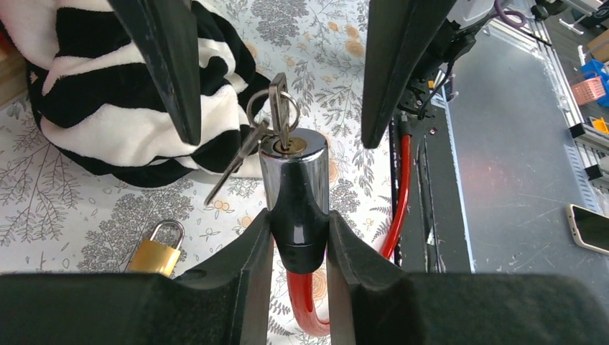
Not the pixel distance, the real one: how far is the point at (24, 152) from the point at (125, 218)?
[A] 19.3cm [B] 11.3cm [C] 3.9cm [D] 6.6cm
[B]

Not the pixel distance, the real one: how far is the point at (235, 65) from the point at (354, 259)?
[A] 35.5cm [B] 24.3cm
[A]

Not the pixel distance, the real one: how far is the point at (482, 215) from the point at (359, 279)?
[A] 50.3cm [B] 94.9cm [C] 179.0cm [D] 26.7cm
[A]

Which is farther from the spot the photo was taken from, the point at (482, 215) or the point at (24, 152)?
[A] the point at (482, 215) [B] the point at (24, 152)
[A]

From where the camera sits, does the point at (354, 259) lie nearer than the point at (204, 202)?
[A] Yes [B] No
[A]

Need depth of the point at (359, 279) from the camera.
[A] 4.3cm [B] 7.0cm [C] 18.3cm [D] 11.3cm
[B]

